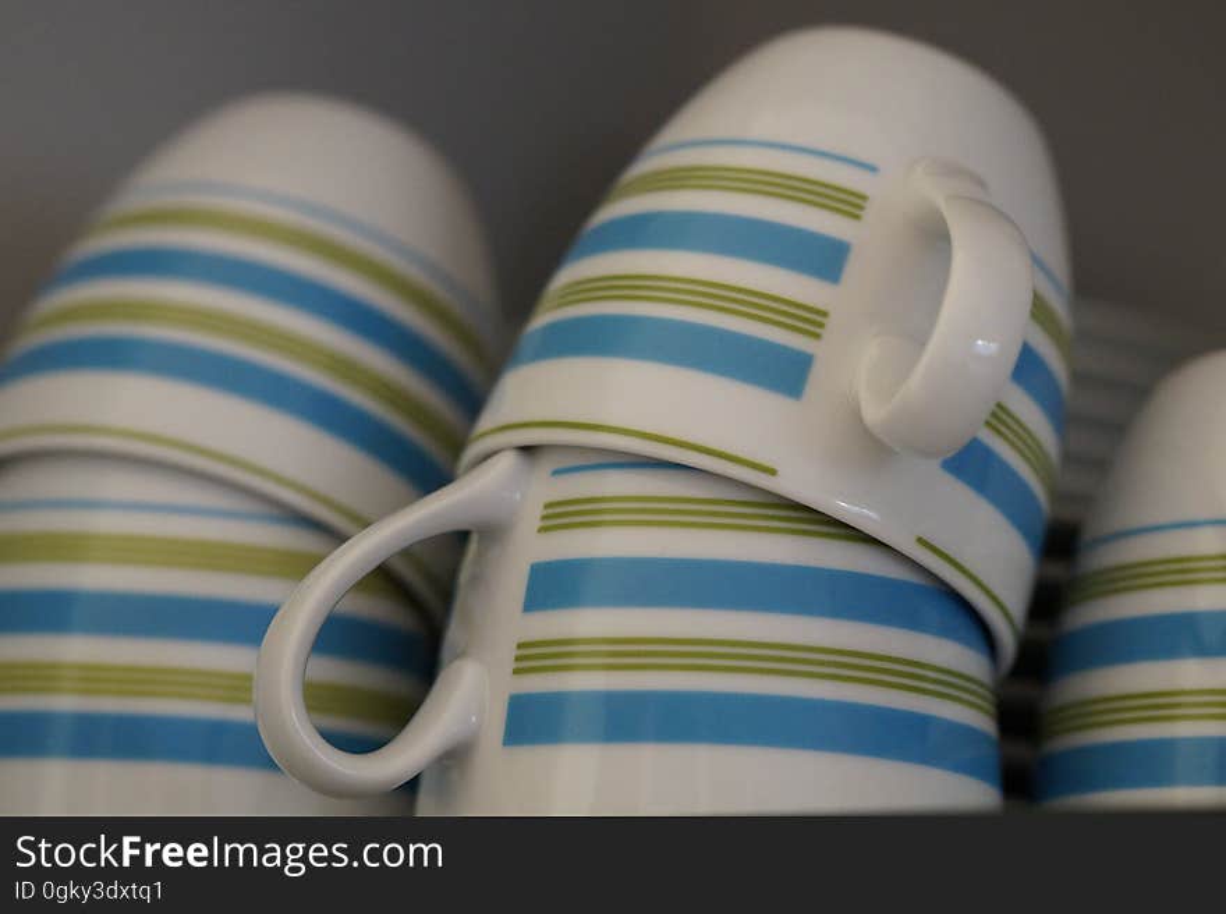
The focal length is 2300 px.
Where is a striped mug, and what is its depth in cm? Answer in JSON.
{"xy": [656, 654], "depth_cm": 34.0}
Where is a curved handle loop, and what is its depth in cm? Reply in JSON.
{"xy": [323, 595], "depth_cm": 33.6}
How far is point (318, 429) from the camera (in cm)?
40.1
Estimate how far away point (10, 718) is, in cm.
38.1
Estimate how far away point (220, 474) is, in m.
0.389
